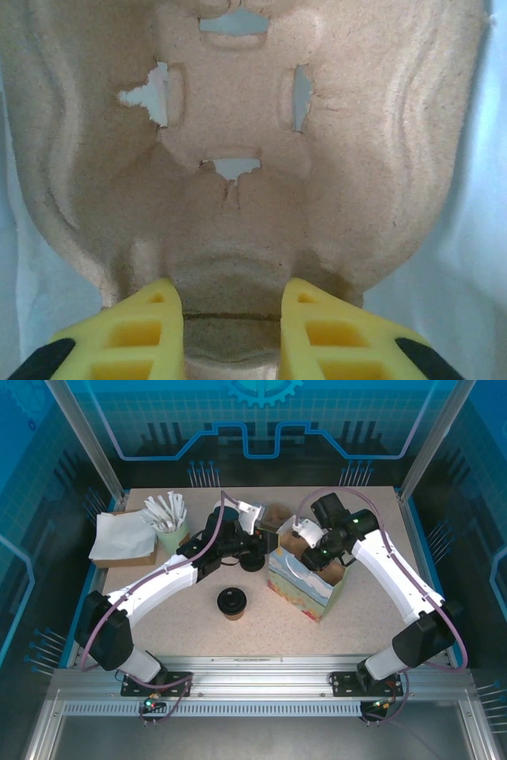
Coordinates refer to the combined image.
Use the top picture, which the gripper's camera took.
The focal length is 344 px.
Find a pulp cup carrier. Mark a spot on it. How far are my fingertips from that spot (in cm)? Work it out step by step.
Where the fingertips would meet: pixel (233, 300), depth: about 9.3 cm
Pulp cup carrier: pixel (235, 91), depth: about 10.9 cm
Ahead = object depth - fingertip depth = 10.9 - 9.3 = 1.6 cm
Right of the fingertips: about 0.1 cm
Down from the fingertips: about -6.1 cm
Straight-line distance = sqrt(ahead^2 + right^2 + down^2) = sqrt(1.6^2 + 0.1^2 + (-6.1)^2) = 6.3 cm
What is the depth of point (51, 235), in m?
0.082
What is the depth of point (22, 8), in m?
0.068
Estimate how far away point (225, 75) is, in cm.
10.7
